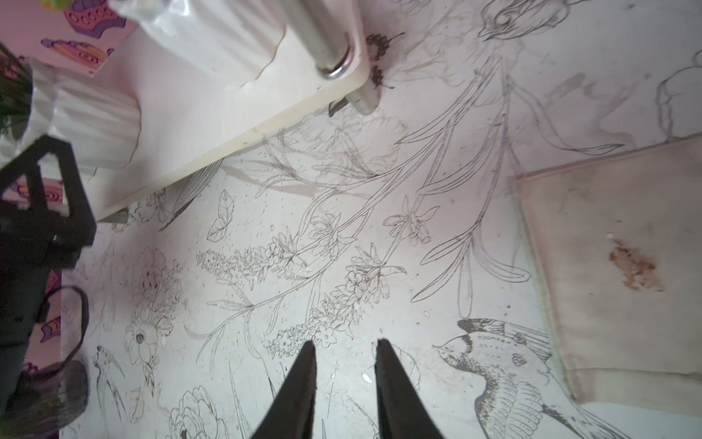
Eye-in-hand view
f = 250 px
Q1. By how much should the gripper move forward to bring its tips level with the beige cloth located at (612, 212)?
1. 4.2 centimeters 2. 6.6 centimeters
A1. 2. 6.6 centimeters

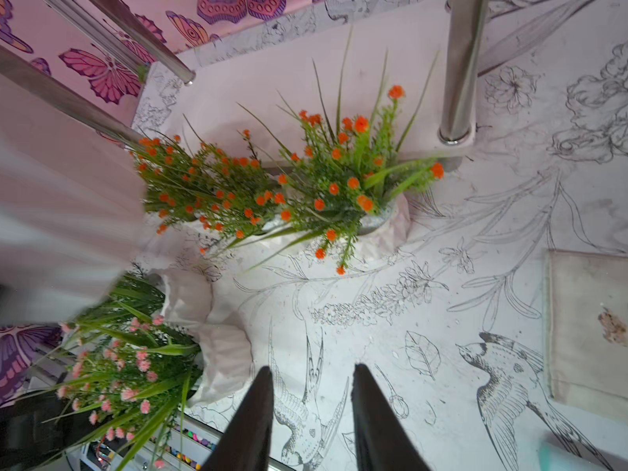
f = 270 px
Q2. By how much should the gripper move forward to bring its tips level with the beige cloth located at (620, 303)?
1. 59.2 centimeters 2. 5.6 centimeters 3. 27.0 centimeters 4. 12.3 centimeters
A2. 4. 12.3 centimeters

